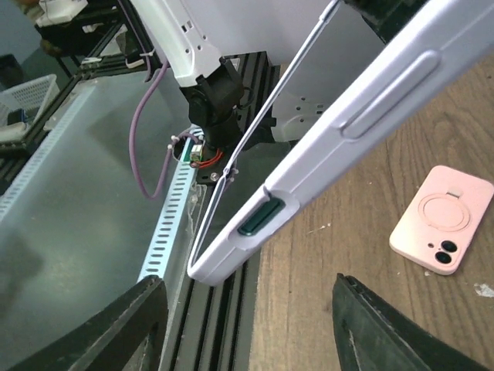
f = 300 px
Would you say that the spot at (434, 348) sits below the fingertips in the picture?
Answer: Yes.
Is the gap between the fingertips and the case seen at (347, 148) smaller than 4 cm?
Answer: No.
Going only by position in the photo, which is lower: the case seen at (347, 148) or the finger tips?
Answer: The finger tips.
